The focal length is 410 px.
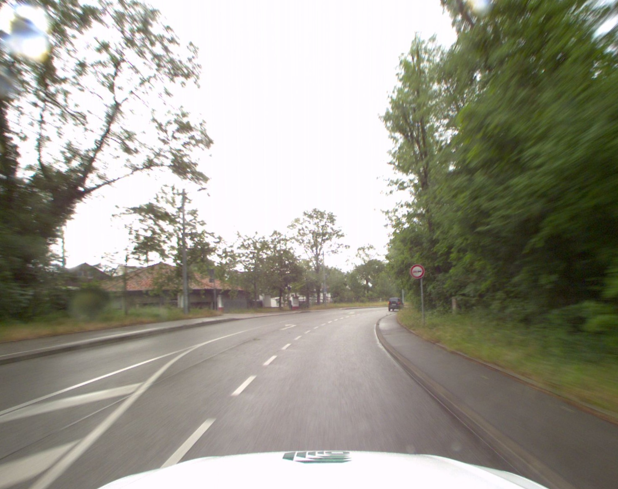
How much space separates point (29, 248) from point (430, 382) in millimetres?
16664

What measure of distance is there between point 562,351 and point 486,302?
653 cm

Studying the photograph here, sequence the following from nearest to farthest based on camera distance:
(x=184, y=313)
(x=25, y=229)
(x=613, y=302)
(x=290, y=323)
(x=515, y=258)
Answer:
1. (x=613, y=302)
2. (x=515, y=258)
3. (x=25, y=229)
4. (x=290, y=323)
5. (x=184, y=313)

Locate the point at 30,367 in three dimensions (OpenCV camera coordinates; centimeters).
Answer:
(-615, 269, 881)

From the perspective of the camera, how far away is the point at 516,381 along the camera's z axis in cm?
611

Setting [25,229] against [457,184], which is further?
[25,229]

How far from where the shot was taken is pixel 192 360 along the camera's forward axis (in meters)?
9.69

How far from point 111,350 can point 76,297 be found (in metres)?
11.1

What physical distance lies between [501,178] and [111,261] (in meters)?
20.6

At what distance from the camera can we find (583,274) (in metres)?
8.32

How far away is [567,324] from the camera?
8644mm

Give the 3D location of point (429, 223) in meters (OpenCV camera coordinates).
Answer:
(6.06, -0.96, 20.81)

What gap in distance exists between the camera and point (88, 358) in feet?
32.8

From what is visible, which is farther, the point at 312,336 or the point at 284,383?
the point at 312,336

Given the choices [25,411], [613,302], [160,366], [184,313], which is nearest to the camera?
[25,411]

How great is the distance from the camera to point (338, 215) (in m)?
69.1

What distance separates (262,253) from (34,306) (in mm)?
23951

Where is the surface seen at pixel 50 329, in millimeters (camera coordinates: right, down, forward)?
(-9707, 3182, 15121)

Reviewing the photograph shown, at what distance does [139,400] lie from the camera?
5.96 metres

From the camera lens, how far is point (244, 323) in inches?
925

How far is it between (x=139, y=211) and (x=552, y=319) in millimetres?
21746

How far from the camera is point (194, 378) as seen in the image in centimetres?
756
